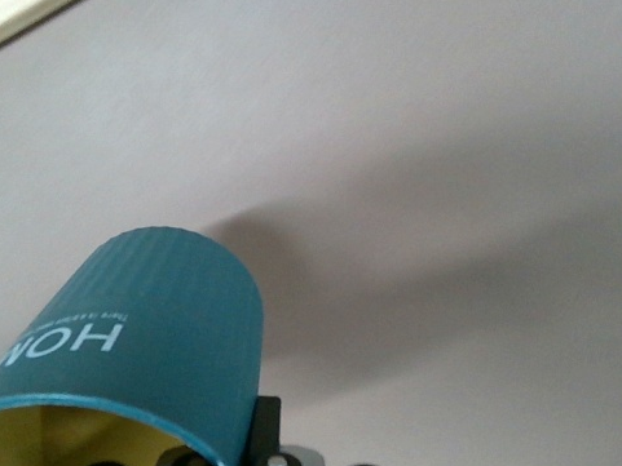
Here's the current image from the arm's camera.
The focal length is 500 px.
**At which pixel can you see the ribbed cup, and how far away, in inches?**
(148, 320), 5 inches

